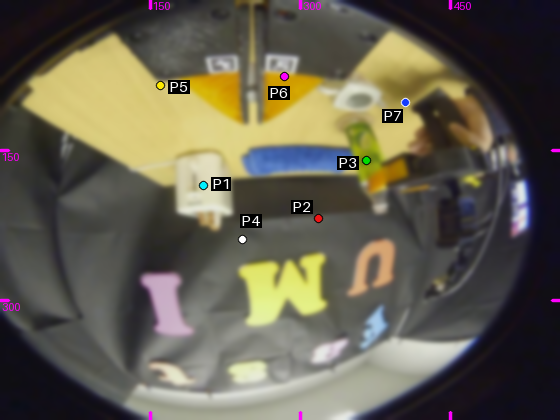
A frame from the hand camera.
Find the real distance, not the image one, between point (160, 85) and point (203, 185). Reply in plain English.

The distance of point (160, 85) from point (203, 185) is about 27.5 cm.

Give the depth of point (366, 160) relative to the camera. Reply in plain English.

The photo places point (366, 160) at a depth of 31.3 cm.

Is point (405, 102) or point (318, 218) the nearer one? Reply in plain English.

Point (405, 102) and point (318, 218) differ in depth, and the closer of them is point (405, 102).

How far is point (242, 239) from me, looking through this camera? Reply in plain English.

In this image, the depth of point (242, 239) is roughly 66.4 cm.

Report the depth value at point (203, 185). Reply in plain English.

Along the camera's viewing axis, point (203, 185) is 41.2 cm out.

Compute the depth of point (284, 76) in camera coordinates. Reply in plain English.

The camera is separated from point (284, 76) by 7.2 cm.

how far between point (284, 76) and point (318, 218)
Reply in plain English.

Straight-line distance, point (284, 76) to point (318, 218): 72.2 cm.

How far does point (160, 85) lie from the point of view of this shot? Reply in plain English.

The camera sees point (160, 85) at a depth of 16.9 cm.

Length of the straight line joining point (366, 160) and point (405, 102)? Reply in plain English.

Point (405, 102) lies at a distance from point (366, 160) of about 17.9 cm.

